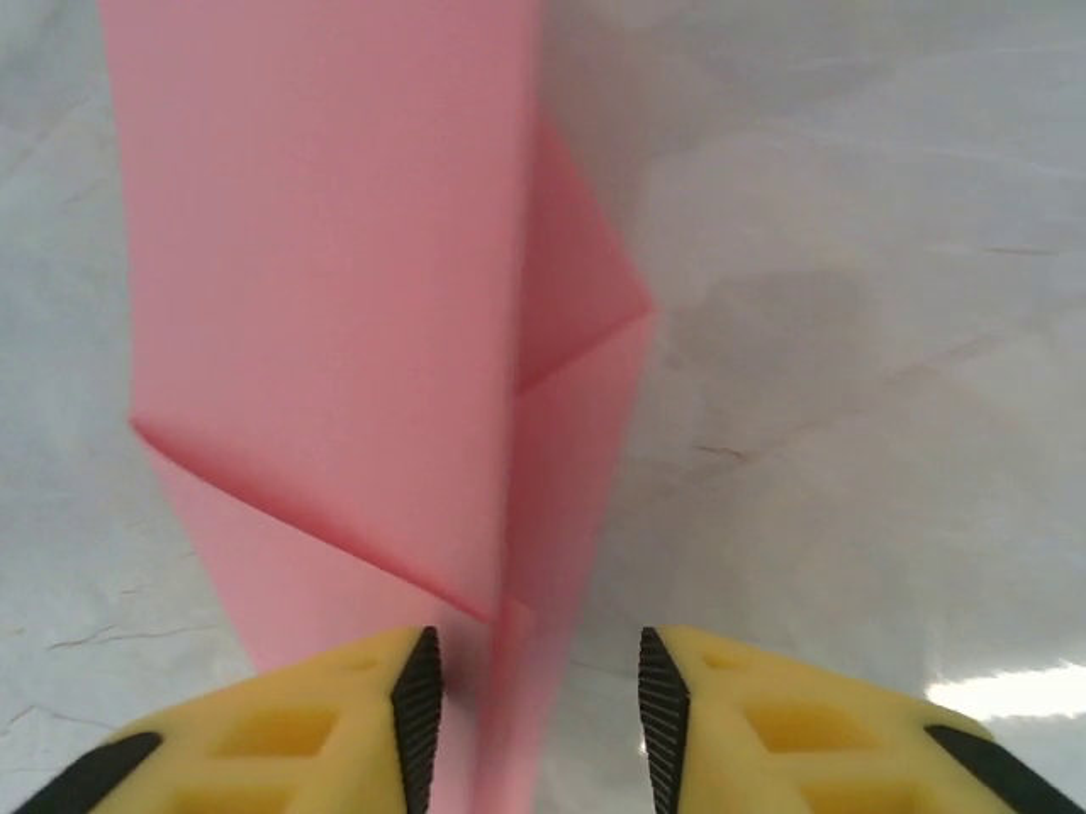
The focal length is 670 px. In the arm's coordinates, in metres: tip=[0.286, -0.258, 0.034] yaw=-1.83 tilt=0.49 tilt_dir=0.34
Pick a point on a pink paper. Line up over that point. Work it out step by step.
Pink paper: at (340, 306)
Where the gripper would land: (569, 616)
Gap right in the image ≈ -0.042 m
Gap up in the image ≈ 0.052 m
Image right, in the arm's axes = (cos(yaw), sin(yaw)) = (cos(-1.83), sin(-1.83)) = (-0.256, -0.967)
Image up, in the arm's axes = (-sin(yaw), cos(yaw)) = (0.967, -0.256)
Move = gap right × image right + gap up × image up = -0.042 × (-0.256, -0.967) + 0.052 × (0.967, -0.256) = (0.061, 0.027) m
Goal = tip + move = (0.286, -0.258) + (0.061, 0.027) = (0.347, -0.231) m
Distance to move = √(0.061² + 0.027²) = 0.067 m
Lined up before the move (within 0.02 m)? 0.067 ≥ 0.02, so no
